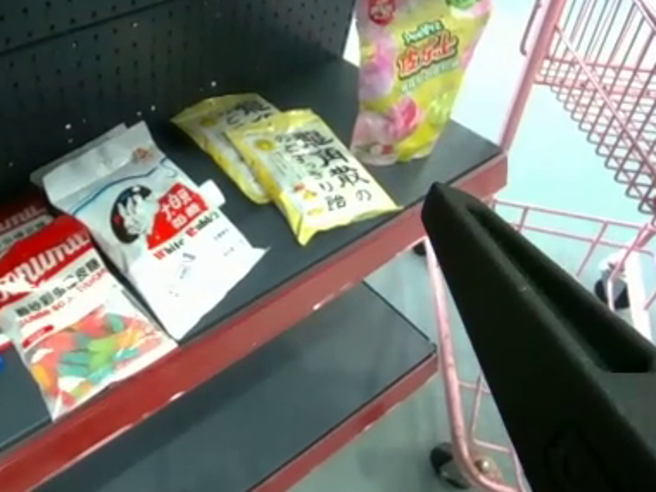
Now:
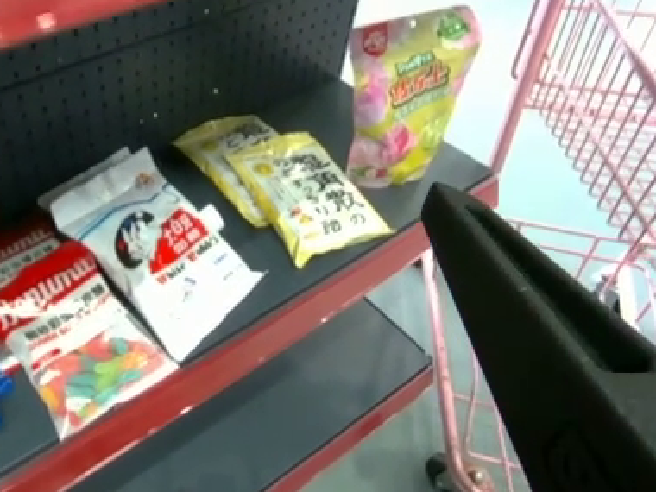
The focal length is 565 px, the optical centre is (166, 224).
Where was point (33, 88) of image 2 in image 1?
[25, 57]
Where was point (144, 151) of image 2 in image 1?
[141, 125]
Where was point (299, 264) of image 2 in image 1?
[302, 241]
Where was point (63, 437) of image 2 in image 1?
[55, 417]
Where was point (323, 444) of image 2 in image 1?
[325, 433]
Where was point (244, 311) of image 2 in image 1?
[245, 289]
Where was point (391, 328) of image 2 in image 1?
[393, 315]
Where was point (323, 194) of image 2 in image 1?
[327, 170]
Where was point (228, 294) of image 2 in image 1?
[229, 270]
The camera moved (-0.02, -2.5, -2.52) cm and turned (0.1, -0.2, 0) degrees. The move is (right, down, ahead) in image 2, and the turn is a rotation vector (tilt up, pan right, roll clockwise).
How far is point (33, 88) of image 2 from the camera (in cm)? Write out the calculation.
Same point in image 1: (25, 57)
Lens distortion: small
Without the rotation = (25, 57) rotated by (-0.1, 0.2, 0) degrees = (27, 58)
Shift in y = 58 - 88 = -30 px
Pixels from centre = 58 - 224 = -166 px
Depth = (focal length · move down - pixels from centre · move ahead) / shift = (565 · (-2.5) - (-166) · (-2.52)) / (-30) = (-1412.5 - 418.32) / (-30) = -1830.82 / (-30) = 61.0 cm
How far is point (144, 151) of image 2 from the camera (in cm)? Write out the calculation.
Same point in image 1: (141, 125)
Lens distortion: small
Without the rotation = (141, 125) rotated by (-0.1, 0.2, 0) degrees = (143, 126)
Shift in y = 126 - 151 = -25 px
Pixels from centre = 126 - 224 = -98 px
Depth = (focal length · move down - pixels from centre · move ahead) / shift = (565 · (-2.5) - (-98) · (-2.52)) / (-25) = (-1412.5 - 246.96) / (-25) = -1659.46 / (-25) = 66.4 cm
